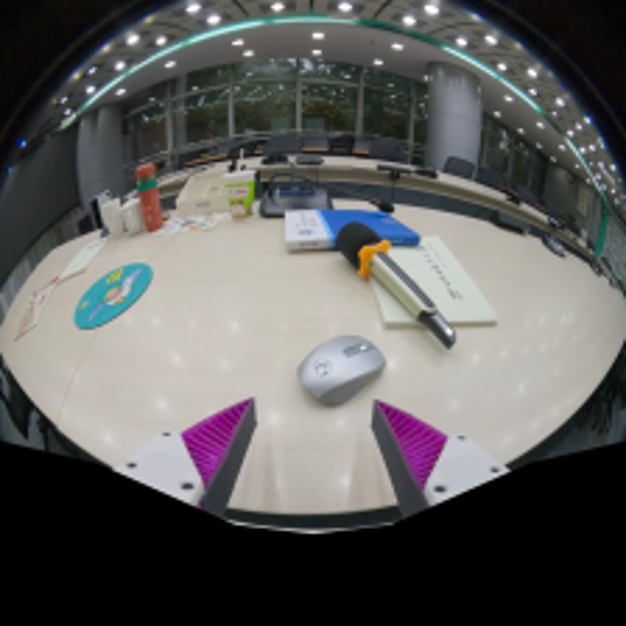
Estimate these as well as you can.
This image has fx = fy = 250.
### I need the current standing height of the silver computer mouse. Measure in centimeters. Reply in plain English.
It stands 3.3 centimetres high.

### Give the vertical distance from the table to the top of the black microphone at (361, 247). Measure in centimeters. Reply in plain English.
It reaches 7.1 centimetres.

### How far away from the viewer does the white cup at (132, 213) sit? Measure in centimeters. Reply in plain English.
The camera is 56.3 centimetres from the white cup at (132, 213).

